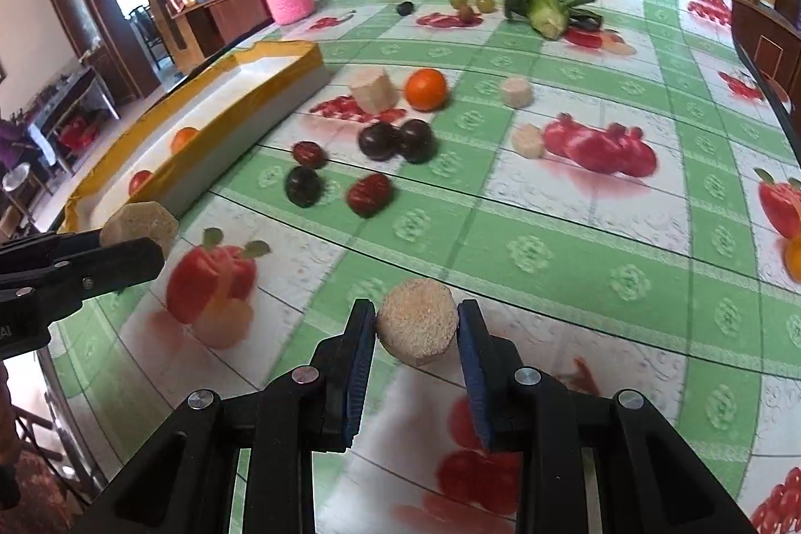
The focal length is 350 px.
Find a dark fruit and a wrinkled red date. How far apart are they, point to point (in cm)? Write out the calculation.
Dark fruit: pixel (301, 184), depth: about 21.4 cm
Wrinkled red date: pixel (368, 195), depth: about 20.4 cm
Offset in the image plane: about 4.5 cm
Depth offset = 21.4 - 20.4 = 1.0 cm
Total distance = sqrt(offset in the image plane^2 + depth offset^2) = sqrt(4.5^2 + 1.0^2) = 4.6 cm
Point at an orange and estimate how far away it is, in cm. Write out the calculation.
Position in the image: (425, 90)
Opposite edges: (404, 89), (447, 89)
Size in pixels = 447 - 404 = 43 px
Physical size: about 3.2 cm
Distance = focal length * physical size / size in pixels = 350 * 3.2 / 43 = 26.0 cm
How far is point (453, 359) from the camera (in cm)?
14.7
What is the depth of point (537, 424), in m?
0.060
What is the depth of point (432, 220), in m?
0.201
